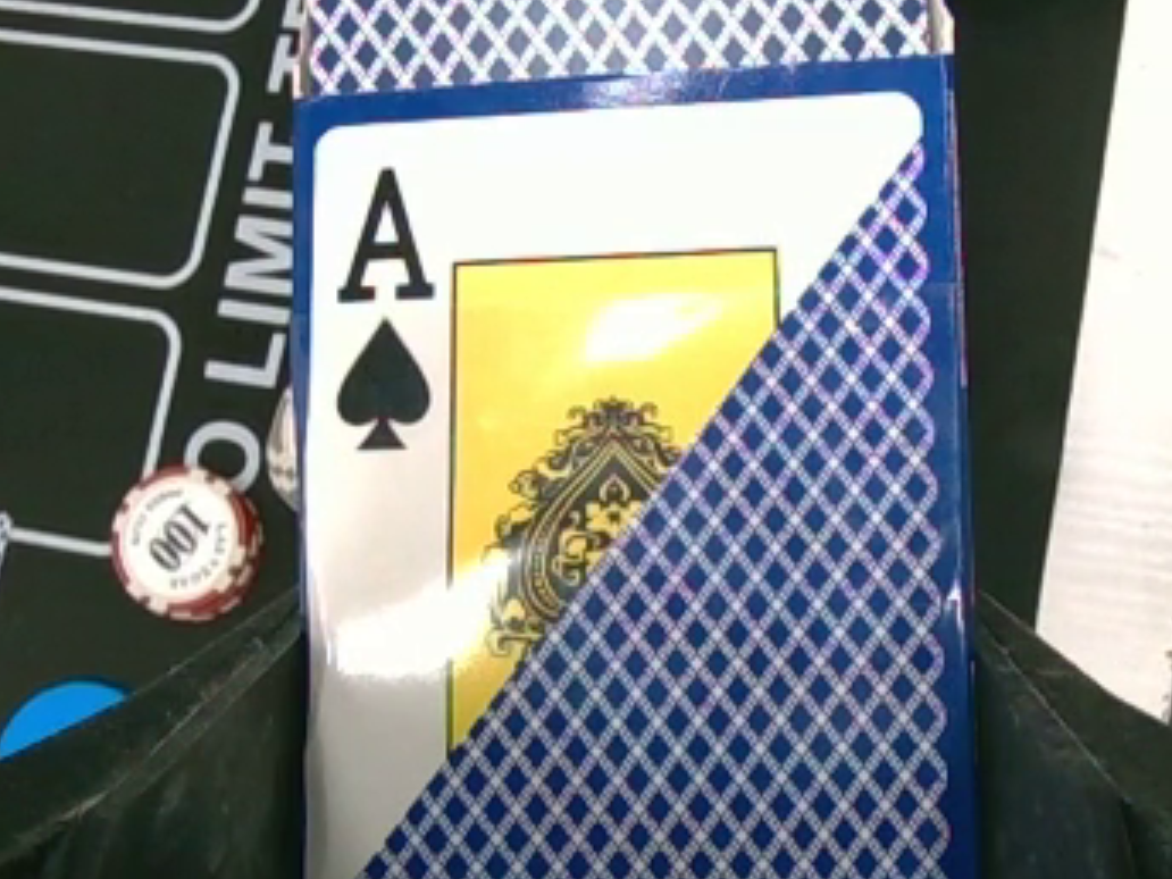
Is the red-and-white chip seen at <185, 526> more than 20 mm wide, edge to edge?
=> yes
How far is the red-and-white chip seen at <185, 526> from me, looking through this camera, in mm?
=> 364
